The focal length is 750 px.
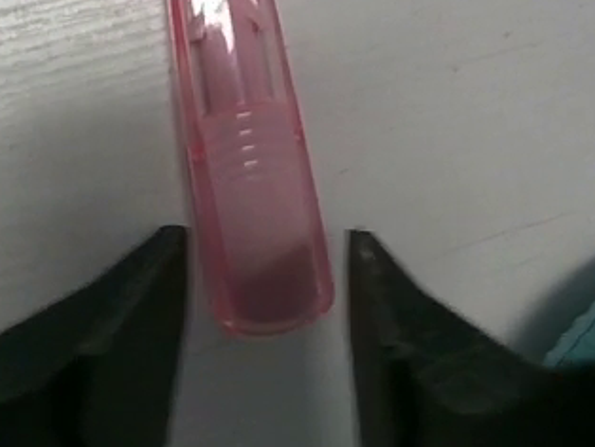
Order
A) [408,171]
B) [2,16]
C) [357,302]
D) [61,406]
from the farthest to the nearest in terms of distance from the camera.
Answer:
[408,171]
[2,16]
[357,302]
[61,406]

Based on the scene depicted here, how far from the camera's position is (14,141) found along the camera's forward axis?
150 millimetres

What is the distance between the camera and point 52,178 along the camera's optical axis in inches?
6.03

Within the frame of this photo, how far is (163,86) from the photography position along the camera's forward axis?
156 mm

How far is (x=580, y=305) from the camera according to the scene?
0.647 feet

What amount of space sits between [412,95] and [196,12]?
56 millimetres

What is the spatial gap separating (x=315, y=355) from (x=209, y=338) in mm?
26

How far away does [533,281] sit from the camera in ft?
0.629

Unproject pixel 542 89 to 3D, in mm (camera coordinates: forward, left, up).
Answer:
(183, -61, 33)

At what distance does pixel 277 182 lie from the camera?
15.8 cm

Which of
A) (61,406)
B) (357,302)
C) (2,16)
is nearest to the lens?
(61,406)

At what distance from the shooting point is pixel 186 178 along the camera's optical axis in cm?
16.1

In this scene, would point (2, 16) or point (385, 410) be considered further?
point (2, 16)

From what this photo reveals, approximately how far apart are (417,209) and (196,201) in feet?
0.177

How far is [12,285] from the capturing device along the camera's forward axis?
15.5 centimetres

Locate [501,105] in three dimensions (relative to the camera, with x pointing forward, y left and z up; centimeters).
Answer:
(18.1, -5.0, 2.9)

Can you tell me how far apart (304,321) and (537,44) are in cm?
8.9

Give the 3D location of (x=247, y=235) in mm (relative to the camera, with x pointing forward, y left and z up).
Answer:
(157, 11, -2)

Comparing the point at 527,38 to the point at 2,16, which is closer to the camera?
the point at 2,16

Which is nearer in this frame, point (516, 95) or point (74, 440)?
point (74, 440)

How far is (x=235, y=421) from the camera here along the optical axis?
175 millimetres

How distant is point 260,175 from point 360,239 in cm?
3.1
